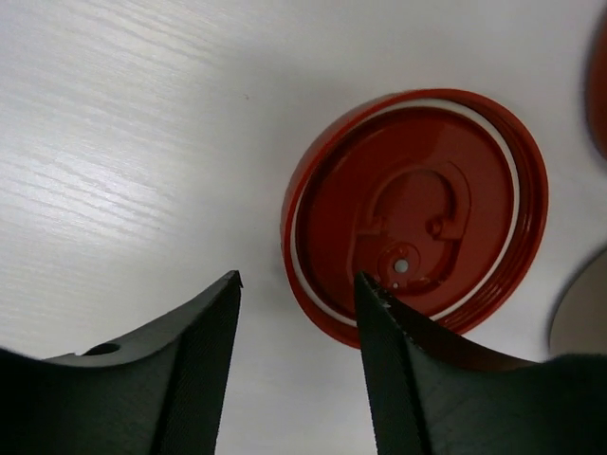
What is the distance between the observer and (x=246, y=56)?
5.28 inches

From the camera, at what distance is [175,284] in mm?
160

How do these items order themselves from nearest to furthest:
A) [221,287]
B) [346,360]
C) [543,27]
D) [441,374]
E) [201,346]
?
[441,374], [201,346], [221,287], [543,27], [346,360]

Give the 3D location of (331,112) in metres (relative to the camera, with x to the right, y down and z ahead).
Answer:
(0.011, -0.047, 0.146)

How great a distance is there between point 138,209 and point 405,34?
0.405ft

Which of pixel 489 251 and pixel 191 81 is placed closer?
pixel 191 81

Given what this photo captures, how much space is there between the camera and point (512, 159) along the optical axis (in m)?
0.16

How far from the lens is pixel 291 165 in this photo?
151mm

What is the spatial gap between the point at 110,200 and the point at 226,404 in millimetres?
115

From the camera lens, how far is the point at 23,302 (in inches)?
5.92

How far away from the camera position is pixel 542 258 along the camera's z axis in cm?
19.1

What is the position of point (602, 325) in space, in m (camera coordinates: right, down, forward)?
(0.143, 0.045, 0.176)

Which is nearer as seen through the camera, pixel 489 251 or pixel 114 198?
pixel 114 198

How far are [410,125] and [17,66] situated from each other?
14.0 centimetres

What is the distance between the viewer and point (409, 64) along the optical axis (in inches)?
5.72

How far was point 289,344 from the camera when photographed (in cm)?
18.1

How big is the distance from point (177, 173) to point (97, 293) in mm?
62

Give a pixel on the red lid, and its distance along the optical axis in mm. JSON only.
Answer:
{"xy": [417, 209], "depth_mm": 162}
